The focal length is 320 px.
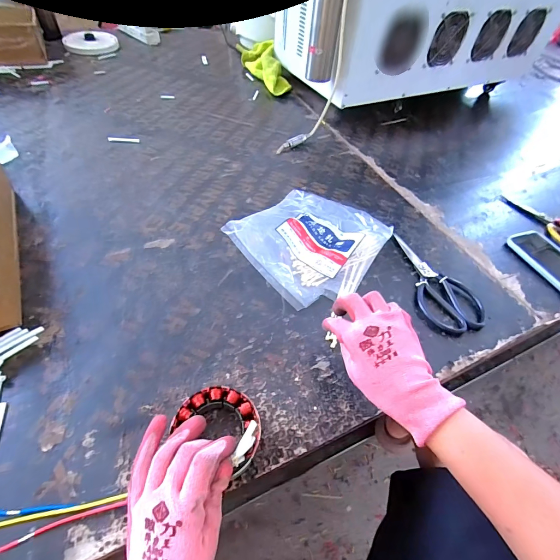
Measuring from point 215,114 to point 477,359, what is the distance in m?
0.772

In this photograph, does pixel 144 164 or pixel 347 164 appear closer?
pixel 144 164

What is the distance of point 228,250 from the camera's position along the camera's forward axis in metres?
0.507

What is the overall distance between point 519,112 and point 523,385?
2.838 feet

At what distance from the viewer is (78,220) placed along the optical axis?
1.733 ft

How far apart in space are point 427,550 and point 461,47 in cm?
107.6

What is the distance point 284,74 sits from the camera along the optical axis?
0.953m

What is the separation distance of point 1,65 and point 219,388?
1.101 metres

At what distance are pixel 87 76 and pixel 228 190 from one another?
2.084 feet

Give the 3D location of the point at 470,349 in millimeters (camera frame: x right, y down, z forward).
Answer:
(257, 93, 431)

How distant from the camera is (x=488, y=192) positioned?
0.710 meters

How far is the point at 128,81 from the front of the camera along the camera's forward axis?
0.881 metres

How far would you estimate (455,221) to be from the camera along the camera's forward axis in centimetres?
60.9

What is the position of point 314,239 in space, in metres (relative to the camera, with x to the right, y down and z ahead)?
(0.056, -0.066, 0.515)

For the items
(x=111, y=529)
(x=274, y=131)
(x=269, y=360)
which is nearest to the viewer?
(x=111, y=529)

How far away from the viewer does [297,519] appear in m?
0.762

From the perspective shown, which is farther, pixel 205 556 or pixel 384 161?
pixel 384 161

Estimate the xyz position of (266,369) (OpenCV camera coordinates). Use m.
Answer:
(-0.016, 0.109, 0.390)

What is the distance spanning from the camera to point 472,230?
60.6 centimetres

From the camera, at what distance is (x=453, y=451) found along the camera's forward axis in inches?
10.39

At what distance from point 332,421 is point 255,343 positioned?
5.12 inches

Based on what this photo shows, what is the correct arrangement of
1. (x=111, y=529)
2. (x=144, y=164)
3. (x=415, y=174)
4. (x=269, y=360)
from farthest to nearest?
(x=415, y=174) > (x=144, y=164) > (x=269, y=360) > (x=111, y=529)

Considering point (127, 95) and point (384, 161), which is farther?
point (127, 95)
